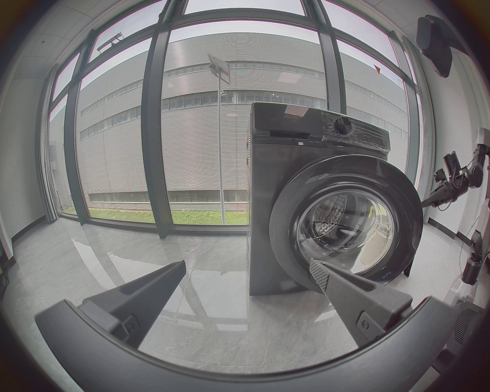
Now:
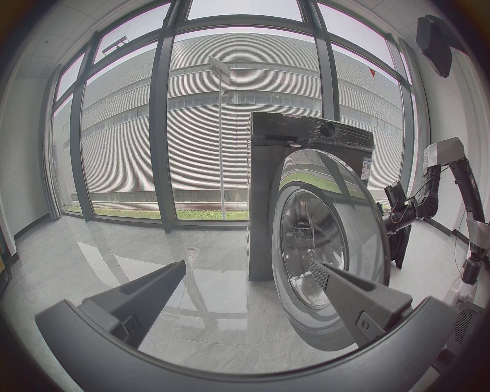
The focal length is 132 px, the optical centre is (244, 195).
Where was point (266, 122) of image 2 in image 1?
[271, 115]
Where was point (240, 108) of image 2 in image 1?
[239, 107]
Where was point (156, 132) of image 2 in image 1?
[149, 131]
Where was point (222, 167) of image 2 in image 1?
[222, 167]
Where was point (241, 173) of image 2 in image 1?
[241, 173]
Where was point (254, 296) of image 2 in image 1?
[255, 312]
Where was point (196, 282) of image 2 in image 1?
[192, 295]
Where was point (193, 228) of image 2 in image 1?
[189, 234]
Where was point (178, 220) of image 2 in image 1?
[173, 225]
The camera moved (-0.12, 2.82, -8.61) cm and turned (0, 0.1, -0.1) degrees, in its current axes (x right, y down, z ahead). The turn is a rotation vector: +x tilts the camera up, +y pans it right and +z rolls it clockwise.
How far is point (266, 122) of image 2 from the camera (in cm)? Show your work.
Same point in image 1: (271, 115)
Lens distortion: too large to triangulate
Depth by eye ~ 41.8 cm
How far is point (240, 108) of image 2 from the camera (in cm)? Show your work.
Same point in image 1: (239, 107)
Lens distortion: too large to triangulate
Depth by eye ~ 97.1 cm
